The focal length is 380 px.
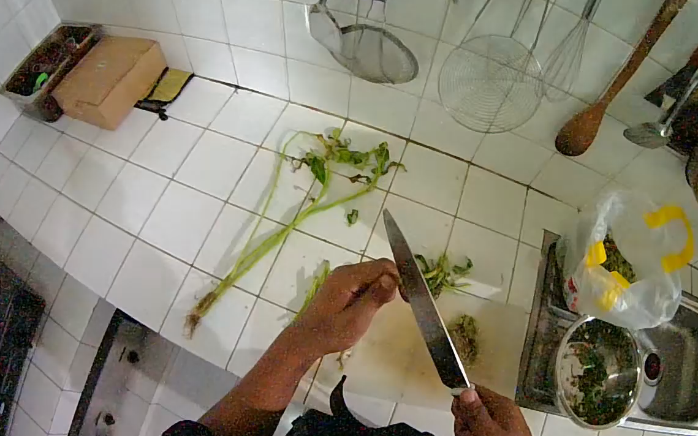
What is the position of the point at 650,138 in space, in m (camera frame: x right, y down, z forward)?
(0.538, -0.146, 0.510)

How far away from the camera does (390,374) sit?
2.116 ft

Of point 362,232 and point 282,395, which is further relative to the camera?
point 362,232

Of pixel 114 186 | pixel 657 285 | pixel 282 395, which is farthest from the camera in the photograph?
pixel 114 186

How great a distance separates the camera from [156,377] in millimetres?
1307

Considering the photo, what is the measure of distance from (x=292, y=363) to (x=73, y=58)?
101.7cm

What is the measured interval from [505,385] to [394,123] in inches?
24.16

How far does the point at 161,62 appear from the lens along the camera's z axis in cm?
88.0

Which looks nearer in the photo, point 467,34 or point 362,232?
point 467,34

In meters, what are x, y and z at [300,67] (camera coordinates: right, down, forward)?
(-0.111, -0.336, 0.793)

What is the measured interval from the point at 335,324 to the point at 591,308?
1.477ft

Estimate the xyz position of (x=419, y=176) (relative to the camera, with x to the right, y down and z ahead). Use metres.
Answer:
(0.155, -0.092, 0.823)

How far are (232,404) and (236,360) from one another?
0.28m

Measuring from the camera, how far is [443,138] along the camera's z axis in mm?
812

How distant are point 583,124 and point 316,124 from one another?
0.57 meters

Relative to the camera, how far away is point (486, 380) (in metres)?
0.63

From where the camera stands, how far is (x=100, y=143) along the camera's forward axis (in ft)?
2.73

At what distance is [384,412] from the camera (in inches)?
23.75

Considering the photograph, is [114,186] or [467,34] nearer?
[467,34]

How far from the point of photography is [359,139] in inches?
33.50

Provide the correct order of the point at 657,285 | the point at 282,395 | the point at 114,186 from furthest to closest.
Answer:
the point at 114,186, the point at 657,285, the point at 282,395

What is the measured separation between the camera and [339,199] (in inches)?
30.95

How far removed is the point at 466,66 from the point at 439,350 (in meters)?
0.50
